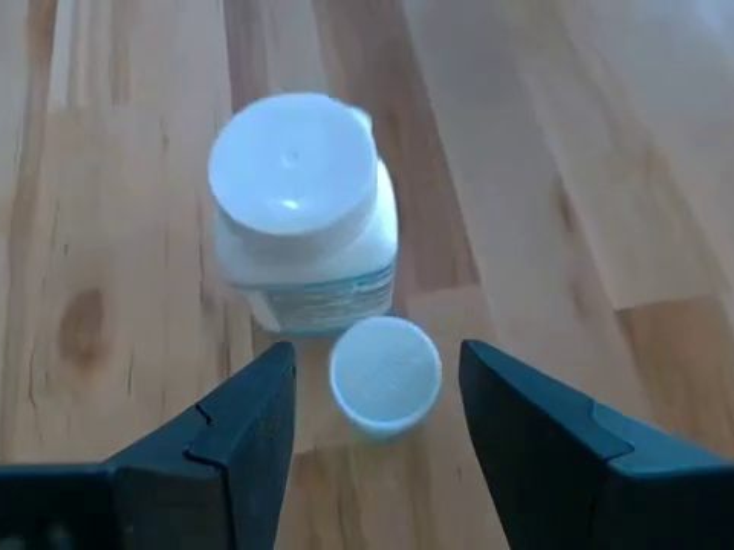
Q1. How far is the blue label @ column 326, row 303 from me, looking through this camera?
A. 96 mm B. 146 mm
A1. B.

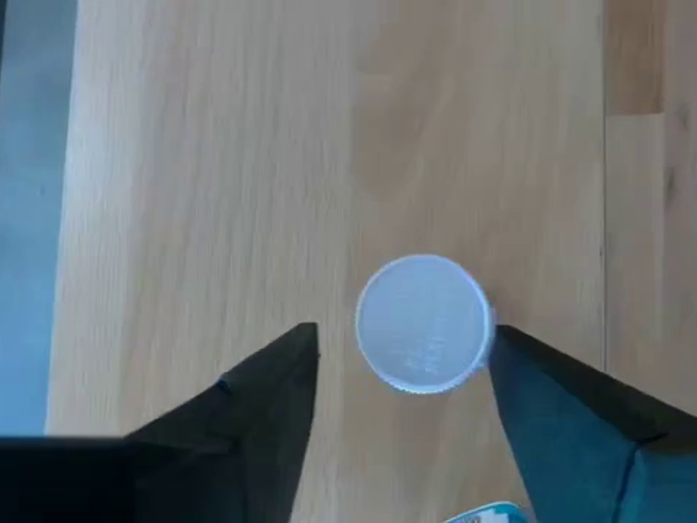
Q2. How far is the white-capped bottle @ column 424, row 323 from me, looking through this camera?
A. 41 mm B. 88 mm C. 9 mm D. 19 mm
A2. B.

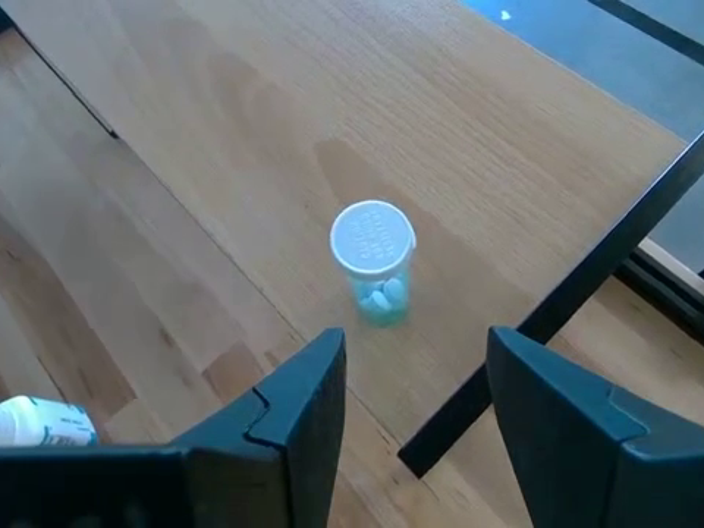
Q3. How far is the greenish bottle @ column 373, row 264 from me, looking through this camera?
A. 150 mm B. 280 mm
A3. A.

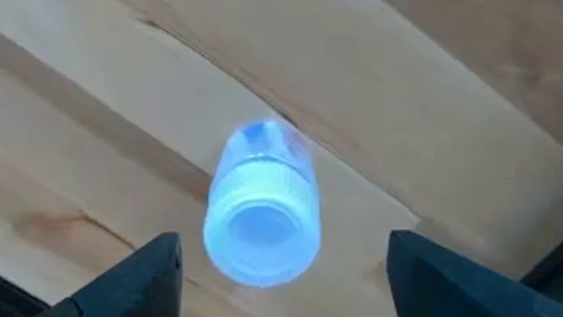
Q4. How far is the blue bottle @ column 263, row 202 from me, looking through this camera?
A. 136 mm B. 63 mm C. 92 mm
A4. A.

